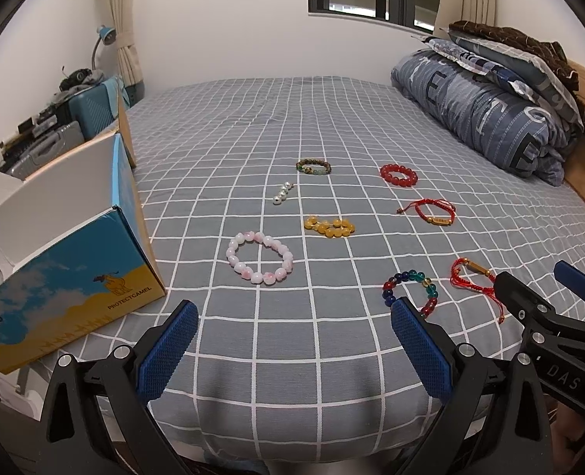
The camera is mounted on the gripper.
The spot at pixel [351, 156] is how far from the camera? Measure in cm.

45.7

Could you figure out which of the spot at pixel [112, 104] and the spot at pixel [375, 227] is farther away?

spot at pixel [112, 104]

What's the depth of the spot at pixel [156, 415] in this frame? Measure in cm.

13.1

What depth would a depth sensor at the camera report for the spot at pixel [176, 417]? Measure in cm.

13.2

